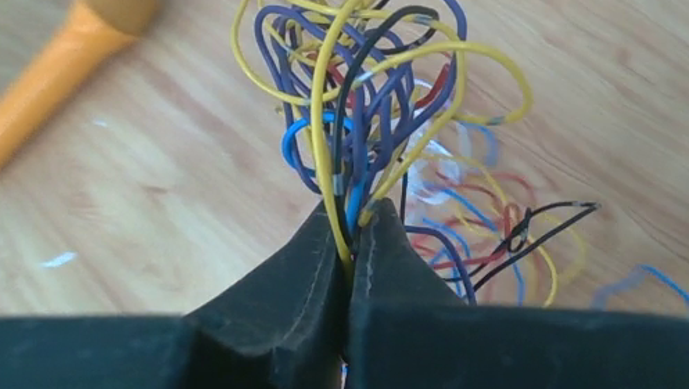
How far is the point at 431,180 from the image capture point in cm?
34.5

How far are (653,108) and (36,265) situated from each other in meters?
0.437

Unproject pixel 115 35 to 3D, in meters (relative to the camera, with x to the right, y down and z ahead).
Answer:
(-0.156, -0.109, 0.406)

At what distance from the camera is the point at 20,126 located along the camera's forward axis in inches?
17.61

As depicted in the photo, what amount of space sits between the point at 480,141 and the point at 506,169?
2.2 cm

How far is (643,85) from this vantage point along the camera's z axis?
302mm

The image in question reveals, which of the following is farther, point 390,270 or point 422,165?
point 422,165

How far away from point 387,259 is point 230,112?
320 millimetres

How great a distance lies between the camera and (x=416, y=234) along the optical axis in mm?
346

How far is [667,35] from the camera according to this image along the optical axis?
298mm

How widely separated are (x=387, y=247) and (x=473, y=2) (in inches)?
10.73

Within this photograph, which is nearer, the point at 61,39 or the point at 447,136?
the point at 447,136

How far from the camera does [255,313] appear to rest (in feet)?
0.261

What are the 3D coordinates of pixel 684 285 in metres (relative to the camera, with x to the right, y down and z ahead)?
(0.169, 0.046, 0.291)

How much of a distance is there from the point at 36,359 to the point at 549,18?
13.21 inches

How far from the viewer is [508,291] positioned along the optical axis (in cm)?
32.5

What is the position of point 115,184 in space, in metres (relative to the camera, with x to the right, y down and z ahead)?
(-0.165, -0.008, 0.438)

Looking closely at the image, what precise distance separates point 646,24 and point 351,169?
0.815ft

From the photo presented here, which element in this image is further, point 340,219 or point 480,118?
point 480,118

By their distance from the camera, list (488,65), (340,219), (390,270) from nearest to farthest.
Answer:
1. (390,270)
2. (340,219)
3. (488,65)

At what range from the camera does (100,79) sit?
45.1 cm

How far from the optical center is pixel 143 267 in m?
0.424

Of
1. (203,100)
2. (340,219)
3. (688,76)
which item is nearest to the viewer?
(340,219)
